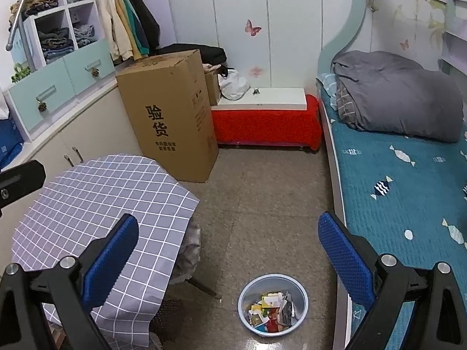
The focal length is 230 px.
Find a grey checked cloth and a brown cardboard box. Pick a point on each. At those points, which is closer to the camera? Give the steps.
Grey checked cloth: pixel (76, 209), depth ~ 52.1 cm
Brown cardboard box: pixel (211, 78), depth ~ 154.2 cm
Depths: 52.1 < 154.2
Answer: grey checked cloth
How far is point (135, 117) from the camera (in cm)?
136.2
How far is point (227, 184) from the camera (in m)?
1.534
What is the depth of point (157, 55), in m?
1.488
